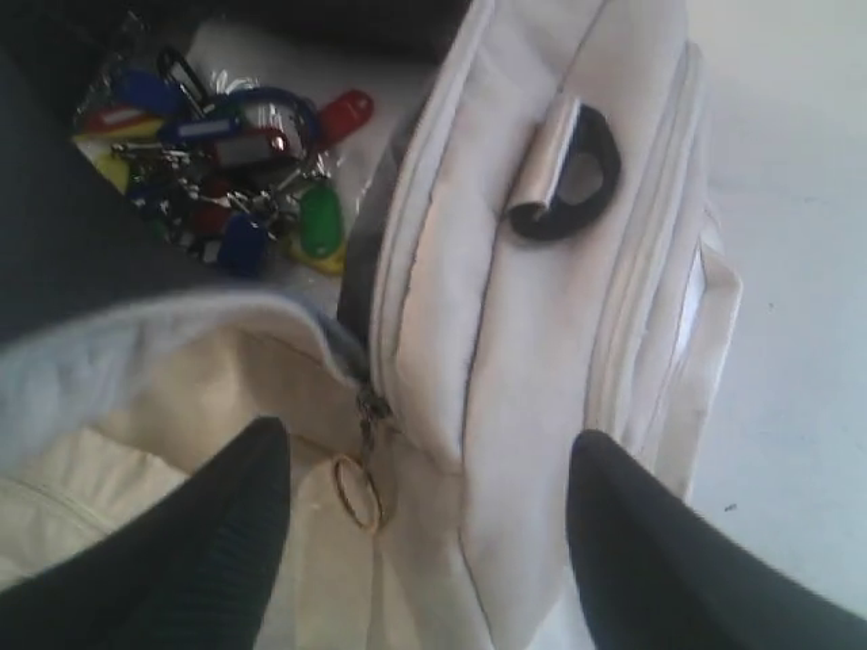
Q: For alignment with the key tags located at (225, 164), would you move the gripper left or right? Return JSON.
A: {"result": "left"}
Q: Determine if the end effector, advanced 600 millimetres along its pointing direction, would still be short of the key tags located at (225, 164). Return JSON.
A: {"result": false}
